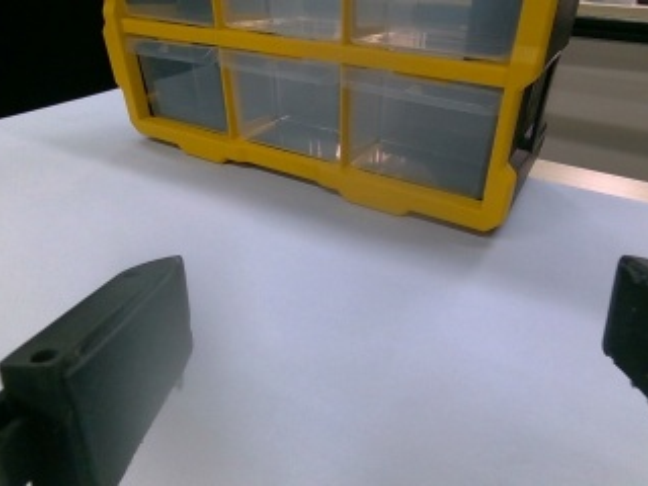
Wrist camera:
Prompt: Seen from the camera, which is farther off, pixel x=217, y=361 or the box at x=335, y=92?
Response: box at x=335, y=92

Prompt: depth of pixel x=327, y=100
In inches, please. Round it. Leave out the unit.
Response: 14

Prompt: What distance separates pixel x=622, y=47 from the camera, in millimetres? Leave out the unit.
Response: 1157

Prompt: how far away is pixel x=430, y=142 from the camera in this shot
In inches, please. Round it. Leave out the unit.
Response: 13

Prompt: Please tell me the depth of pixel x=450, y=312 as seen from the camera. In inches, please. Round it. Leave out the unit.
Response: 10

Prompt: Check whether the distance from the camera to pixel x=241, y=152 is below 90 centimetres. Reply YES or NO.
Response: YES

